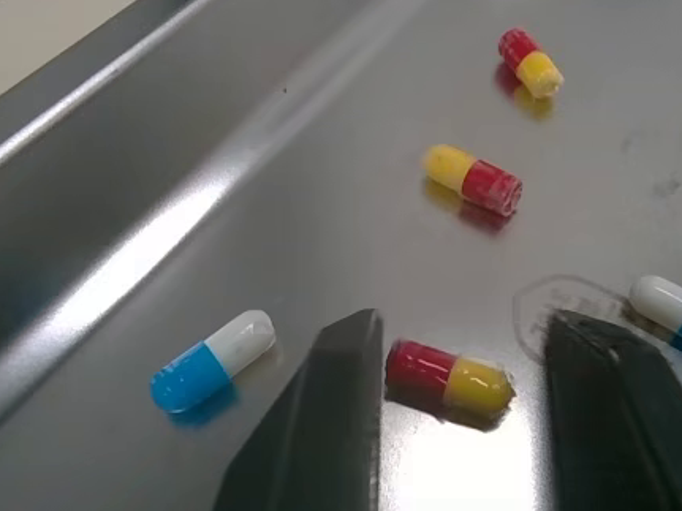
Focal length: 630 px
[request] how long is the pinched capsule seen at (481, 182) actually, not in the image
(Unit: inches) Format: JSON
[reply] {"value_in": 0.8}
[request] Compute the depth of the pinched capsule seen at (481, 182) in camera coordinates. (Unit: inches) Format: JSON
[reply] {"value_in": 4.6}
